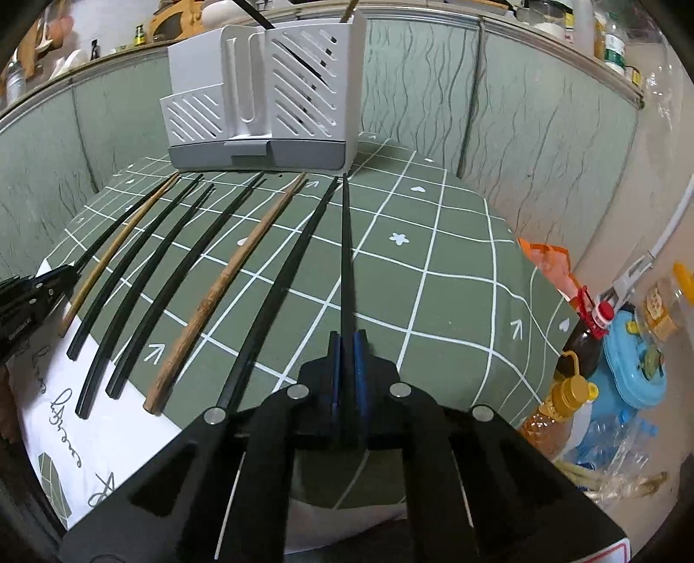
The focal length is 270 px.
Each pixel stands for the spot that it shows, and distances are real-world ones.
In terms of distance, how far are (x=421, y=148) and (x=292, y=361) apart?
2.018ft

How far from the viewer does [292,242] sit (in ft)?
0.607

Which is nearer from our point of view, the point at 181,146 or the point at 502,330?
the point at 502,330

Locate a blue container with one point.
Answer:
[629,364]

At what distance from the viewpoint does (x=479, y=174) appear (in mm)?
546

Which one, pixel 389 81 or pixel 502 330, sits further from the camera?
pixel 389 81

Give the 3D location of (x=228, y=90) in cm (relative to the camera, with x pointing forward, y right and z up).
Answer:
(21.3, -12.3, 19.9)

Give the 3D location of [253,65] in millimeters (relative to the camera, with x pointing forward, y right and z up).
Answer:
(190, -89, 209)

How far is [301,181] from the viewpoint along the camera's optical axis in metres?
0.255

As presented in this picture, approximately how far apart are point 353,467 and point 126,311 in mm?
165

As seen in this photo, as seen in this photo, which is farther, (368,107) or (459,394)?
(368,107)

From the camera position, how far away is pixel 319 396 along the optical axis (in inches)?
3.19

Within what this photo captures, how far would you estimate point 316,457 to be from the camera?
9.0 cm

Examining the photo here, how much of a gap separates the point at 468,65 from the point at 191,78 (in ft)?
1.749

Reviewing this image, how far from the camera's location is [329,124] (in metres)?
0.229

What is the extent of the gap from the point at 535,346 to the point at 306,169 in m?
0.271

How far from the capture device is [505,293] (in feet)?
0.500

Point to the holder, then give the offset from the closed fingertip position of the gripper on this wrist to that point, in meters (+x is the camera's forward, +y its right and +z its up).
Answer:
(269, 91), offset (0.081, -0.075, 0.221)

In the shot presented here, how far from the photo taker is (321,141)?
242 mm
